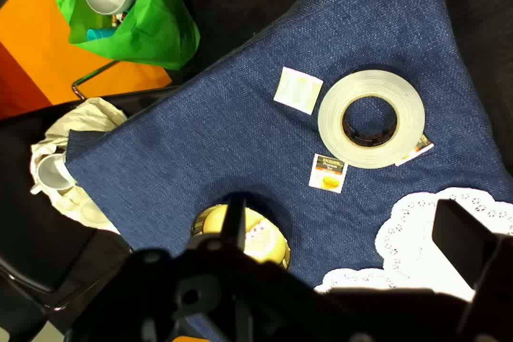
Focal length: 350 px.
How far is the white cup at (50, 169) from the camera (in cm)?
85.4
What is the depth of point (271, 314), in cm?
8.3
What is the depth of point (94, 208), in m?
0.913
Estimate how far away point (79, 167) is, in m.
0.716
